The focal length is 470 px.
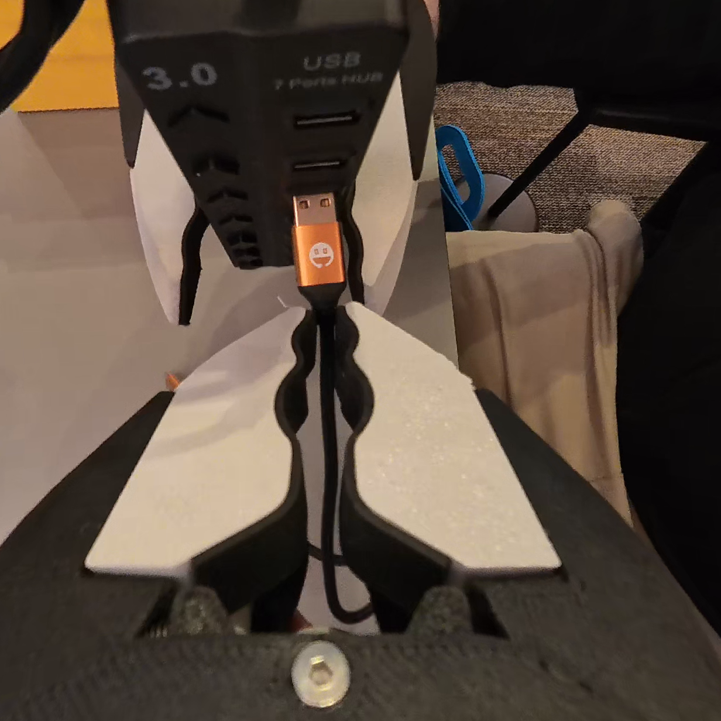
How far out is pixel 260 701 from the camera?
4.7cm

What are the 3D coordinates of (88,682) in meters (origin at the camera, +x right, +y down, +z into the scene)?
(-0.028, 0.033, 0.047)

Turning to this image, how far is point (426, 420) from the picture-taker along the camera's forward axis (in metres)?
0.088

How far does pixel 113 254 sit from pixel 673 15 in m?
0.355

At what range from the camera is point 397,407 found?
0.299 ft

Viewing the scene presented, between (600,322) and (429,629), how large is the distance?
0.352 meters

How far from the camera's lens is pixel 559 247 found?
1.337 feet

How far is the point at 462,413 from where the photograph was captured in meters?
0.090

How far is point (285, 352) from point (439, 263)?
25.8 centimetres

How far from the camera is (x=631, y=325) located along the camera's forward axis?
1.129 feet

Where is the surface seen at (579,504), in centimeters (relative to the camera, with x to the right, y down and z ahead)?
(3.3, 2.2, 7.5)

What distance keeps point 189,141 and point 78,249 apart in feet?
0.860

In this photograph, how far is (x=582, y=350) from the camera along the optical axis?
0.359 m

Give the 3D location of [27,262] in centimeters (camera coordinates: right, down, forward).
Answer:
(-22.2, -6.6, 29.4)

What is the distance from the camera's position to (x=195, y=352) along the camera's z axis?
0.300 meters

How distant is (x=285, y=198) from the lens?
0.126 meters

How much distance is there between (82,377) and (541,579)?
29.7 centimetres
